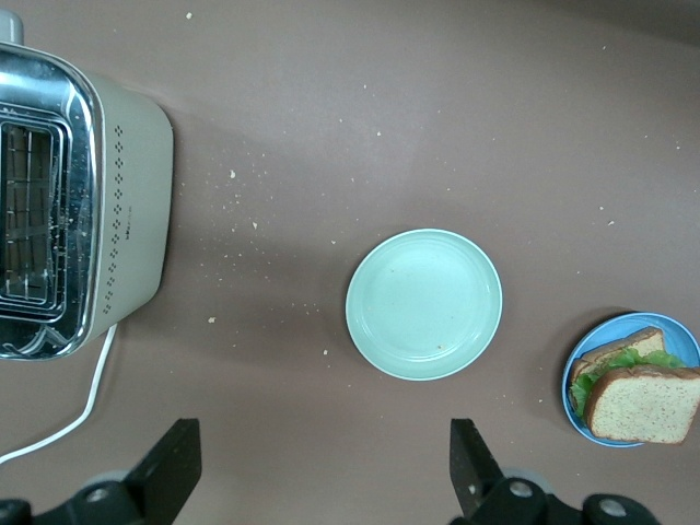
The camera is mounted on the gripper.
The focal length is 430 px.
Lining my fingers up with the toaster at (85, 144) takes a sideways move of 193 mm left.
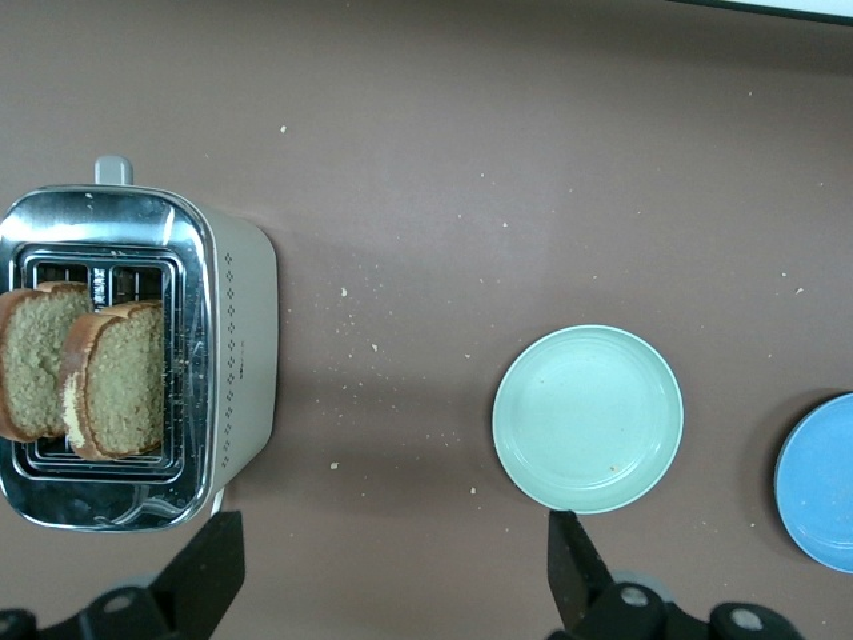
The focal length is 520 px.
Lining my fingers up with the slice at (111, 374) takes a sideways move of 199 mm left.
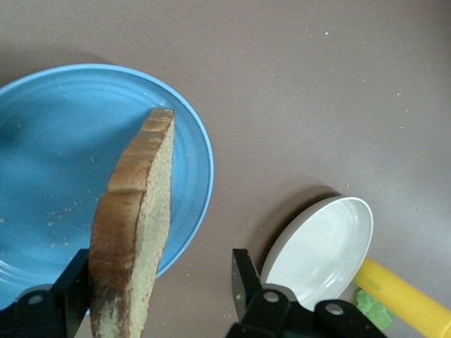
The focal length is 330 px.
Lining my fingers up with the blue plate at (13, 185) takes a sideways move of 105 mm left.
